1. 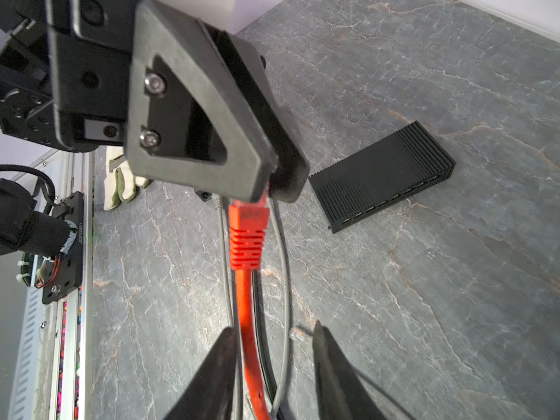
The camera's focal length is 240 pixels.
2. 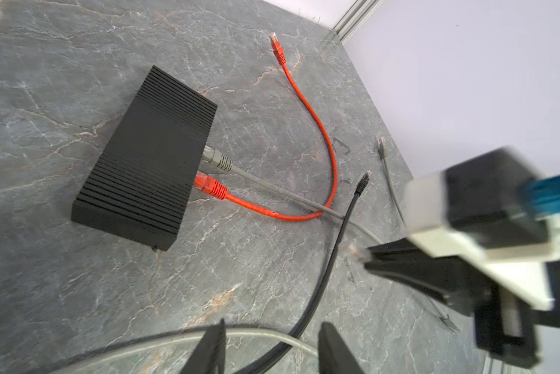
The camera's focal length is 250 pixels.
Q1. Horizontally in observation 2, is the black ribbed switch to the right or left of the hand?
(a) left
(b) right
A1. (a) left

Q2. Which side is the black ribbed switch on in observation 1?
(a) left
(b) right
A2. (b) right

